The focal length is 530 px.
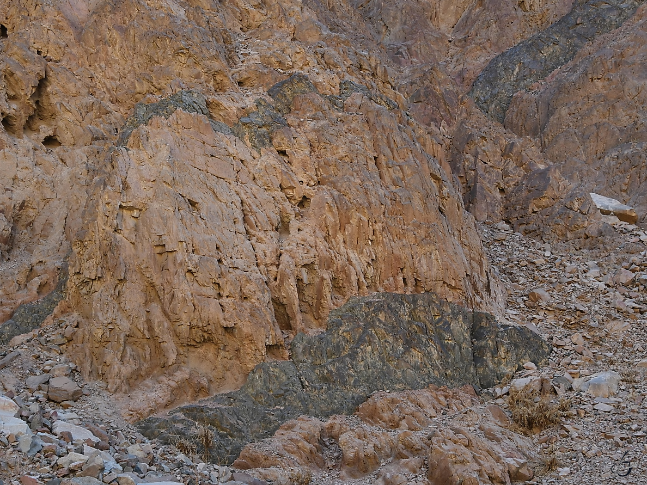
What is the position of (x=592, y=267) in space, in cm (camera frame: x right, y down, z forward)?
(999, 93, 1974)

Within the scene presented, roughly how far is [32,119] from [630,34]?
27.4 metres

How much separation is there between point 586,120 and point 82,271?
22967 mm

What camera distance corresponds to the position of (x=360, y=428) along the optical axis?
12.3 metres

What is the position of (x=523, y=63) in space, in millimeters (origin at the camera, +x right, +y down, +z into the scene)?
(11194, -9990, 29714)

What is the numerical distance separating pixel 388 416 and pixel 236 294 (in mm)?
4723

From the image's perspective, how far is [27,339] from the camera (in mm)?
12349

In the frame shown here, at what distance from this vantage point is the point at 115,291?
41.1 ft

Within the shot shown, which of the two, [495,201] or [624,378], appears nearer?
[624,378]

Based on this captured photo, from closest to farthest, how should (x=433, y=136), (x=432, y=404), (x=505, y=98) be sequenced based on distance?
(x=432, y=404) → (x=433, y=136) → (x=505, y=98)

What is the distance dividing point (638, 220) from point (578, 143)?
197 inches

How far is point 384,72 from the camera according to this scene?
70.5 feet

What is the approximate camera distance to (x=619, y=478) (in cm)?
1075

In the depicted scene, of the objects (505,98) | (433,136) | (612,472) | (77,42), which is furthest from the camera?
(505,98)

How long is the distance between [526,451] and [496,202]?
13.6m

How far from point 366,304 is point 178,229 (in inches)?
216

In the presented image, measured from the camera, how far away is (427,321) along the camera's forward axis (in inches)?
615

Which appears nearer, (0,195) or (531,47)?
(0,195)

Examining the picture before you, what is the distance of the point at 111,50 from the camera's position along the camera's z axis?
17.3 meters

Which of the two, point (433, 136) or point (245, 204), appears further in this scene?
point (433, 136)

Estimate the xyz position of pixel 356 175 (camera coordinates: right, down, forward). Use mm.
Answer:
(1026, -2086, 16536)

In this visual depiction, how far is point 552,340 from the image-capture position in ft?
55.3

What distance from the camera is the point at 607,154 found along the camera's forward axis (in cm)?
2375
